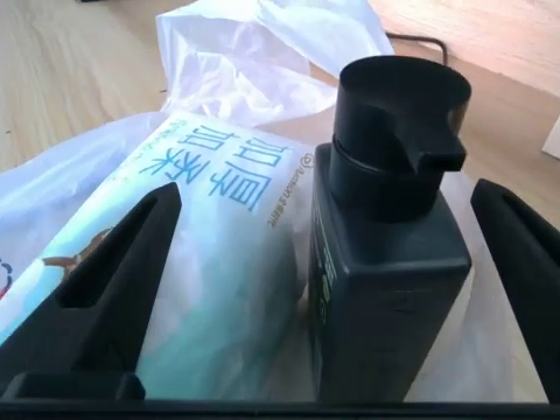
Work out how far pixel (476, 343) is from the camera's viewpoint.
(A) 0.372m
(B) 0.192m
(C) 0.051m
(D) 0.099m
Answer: (B) 0.192m
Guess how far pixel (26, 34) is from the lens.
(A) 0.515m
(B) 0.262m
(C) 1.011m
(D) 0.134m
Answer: (A) 0.515m
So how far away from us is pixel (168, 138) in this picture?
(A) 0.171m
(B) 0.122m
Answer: (A) 0.171m
